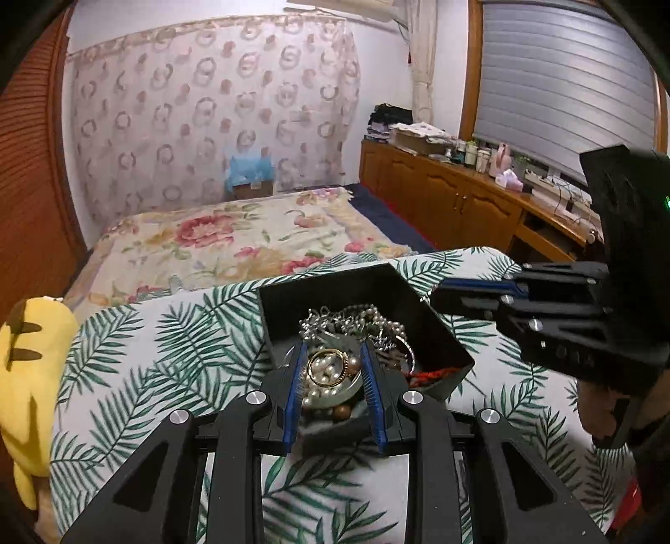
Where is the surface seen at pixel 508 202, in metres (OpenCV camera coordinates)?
(0.893, -0.422, 1.055)

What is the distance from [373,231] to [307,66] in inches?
60.80

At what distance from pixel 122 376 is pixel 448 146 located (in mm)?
1975

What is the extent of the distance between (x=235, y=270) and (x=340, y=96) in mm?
1777

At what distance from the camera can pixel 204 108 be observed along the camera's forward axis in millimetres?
1355

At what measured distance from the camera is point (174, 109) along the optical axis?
48.75 inches

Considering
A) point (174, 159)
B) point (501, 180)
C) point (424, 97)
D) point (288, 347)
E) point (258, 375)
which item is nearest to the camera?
point (258, 375)

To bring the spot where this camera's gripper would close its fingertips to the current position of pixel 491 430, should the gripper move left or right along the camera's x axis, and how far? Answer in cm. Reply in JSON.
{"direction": "right", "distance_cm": 4.7}

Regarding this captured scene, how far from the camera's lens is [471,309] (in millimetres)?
122

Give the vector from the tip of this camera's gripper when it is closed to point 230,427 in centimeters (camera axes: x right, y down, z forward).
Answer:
(-3.0, 0.7, -6.8)

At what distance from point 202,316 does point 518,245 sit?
145.3 centimetres

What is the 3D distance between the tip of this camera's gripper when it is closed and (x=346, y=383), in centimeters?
6.3

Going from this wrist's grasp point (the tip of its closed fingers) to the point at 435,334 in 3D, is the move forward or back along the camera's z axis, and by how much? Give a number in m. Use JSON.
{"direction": "forward", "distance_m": 0.063}

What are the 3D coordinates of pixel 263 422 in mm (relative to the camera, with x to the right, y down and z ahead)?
(-23, 44, 71)

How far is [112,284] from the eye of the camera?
24.47 inches

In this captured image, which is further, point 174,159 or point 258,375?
point 174,159

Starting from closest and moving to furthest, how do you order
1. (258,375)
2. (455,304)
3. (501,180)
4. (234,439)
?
(234,439), (455,304), (258,375), (501,180)

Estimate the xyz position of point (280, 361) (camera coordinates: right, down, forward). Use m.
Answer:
(-0.046, 0.066, 0.211)

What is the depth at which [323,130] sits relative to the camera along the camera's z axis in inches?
71.65

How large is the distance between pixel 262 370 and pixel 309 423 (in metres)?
0.063

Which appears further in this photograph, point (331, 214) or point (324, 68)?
point (324, 68)

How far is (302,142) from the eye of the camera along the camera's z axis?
5.993ft

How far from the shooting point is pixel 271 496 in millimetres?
125

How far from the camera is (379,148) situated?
1.875 meters

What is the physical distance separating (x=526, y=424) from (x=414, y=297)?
170 millimetres

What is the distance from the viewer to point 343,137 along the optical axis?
192.3 centimetres

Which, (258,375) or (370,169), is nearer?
(258,375)
